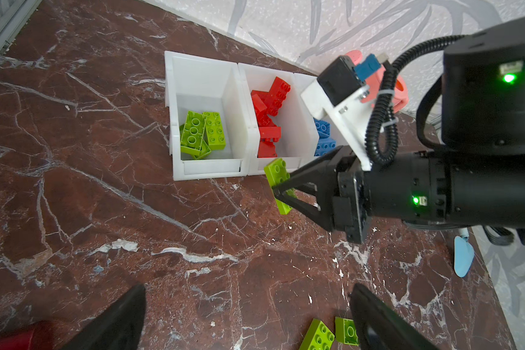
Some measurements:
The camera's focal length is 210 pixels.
1. With y measured upward from the image's bottom edge, which of the green lego at column 345, row 332 or the studs-up brick at column 192, row 134 comes first when sorting by y ascending?
[a] the green lego
[b] the studs-up brick
a
2. Holding the gripper still, which way must the studs-up brick at column 192, row 134 be shifted, right or left as the camera sees it, to end up at the gripper?
[a] left
[b] right
b
3. Trading the positions of the lime green studded plastic brick at column 215, row 133 and the green lego at column 345, row 332, which of them, the green lego at column 345, row 332 or the lime green studded plastic brick at column 215, row 133, moves to the right?
[a] the green lego
[b] the lime green studded plastic brick
b
4. If the box drawn around the green lego at column 345, row 332 is expanded until it covers the studs-up brick at column 192, row 134 too, which vertical edge of the box stays where it was, the right or left one?
[a] left
[b] right
b
